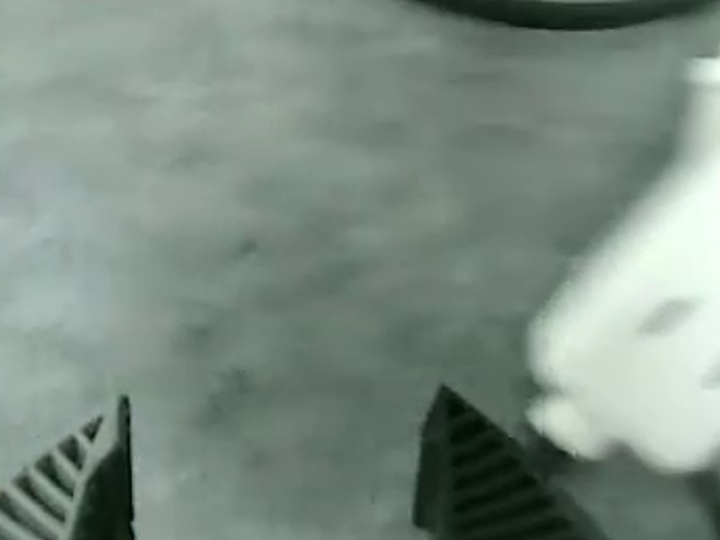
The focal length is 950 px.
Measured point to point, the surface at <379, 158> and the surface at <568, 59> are 0.031 m apart.
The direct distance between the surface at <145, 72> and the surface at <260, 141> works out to 0.020 m.
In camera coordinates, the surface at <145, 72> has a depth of 0.140 m.
